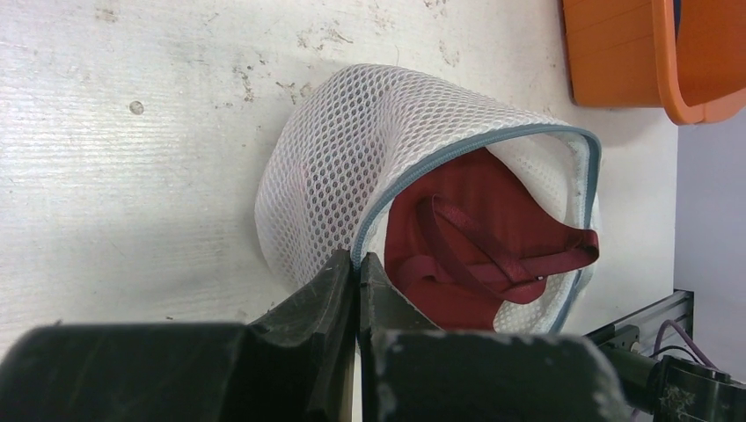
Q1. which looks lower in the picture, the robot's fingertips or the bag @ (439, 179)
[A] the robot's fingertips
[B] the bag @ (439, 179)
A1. [A]

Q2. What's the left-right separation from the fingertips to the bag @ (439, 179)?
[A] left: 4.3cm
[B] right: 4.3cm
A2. [B]

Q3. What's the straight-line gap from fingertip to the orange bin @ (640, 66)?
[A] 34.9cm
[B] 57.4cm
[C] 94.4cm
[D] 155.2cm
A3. [A]

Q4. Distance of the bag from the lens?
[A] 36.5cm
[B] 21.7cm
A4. [B]

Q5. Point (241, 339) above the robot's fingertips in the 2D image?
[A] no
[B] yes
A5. [A]

